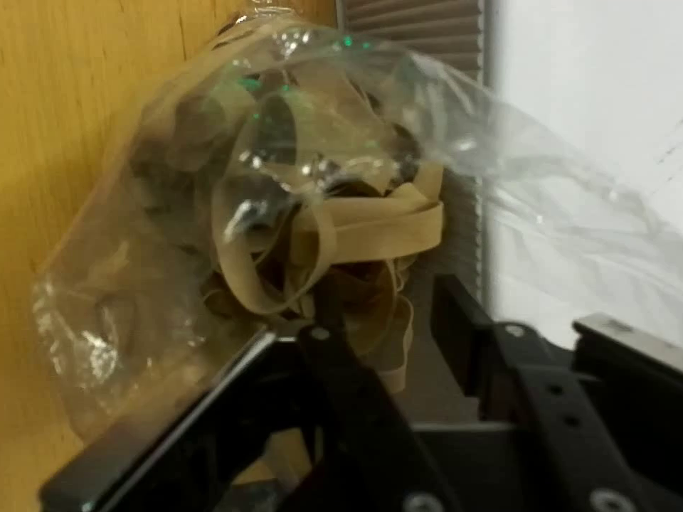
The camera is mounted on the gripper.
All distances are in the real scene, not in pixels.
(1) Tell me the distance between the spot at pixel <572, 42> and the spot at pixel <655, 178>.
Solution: Taking depth into account, the spot at pixel <572, 42> and the spot at pixel <655, 178> are 0.071 metres apart.
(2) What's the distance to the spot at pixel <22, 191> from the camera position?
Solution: From the lens, the spot at pixel <22, 191> is about 0.305 metres away.
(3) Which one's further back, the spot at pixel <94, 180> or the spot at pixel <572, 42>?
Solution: Of the spot at pixel <94, 180> and the spot at pixel <572, 42>, the camera is farther from the spot at pixel <94, 180>.
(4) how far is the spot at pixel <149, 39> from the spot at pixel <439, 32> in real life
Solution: The real-world distance between the spot at pixel <439, 32> and the spot at pixel <149, 39> is approximately 0.179 metres.
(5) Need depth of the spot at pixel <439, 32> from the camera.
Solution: The camera sees the spot at pixel <439, 32> at a depth of 0.205 metres.
